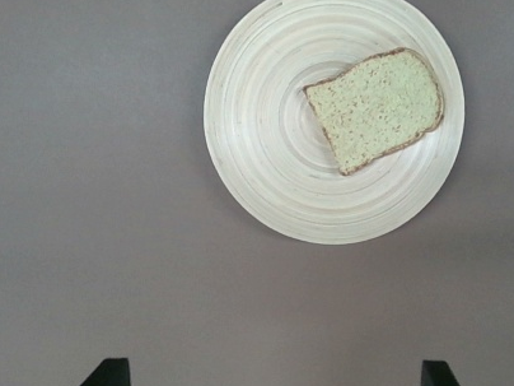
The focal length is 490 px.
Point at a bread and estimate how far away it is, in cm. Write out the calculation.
Pixel: (377, 107)
Edge pixels: (324, 132), (437, 80)
Size in the image = √((437 - 324)² + (132 - 80)²) = 124 px
Actual size ≈ 14.2 cm
Distance = focal length × actual size / size in the image = 490 × 14.2 / 124 = 56.1 cm
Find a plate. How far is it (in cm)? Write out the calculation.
Pixel: (312, 31)
Edge pixels: (204, 102), (462, 123)
Size in the image = √((462 - 204)² + (123 - 102)²) = 259 px
Actual size ≈ 30.0 cm
Distance = focal length × actual size / size in the image = 490 × 30.0 / 259 = 56.8 cm
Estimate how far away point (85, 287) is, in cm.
66.3
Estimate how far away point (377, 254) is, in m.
0.645
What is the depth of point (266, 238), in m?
0.647
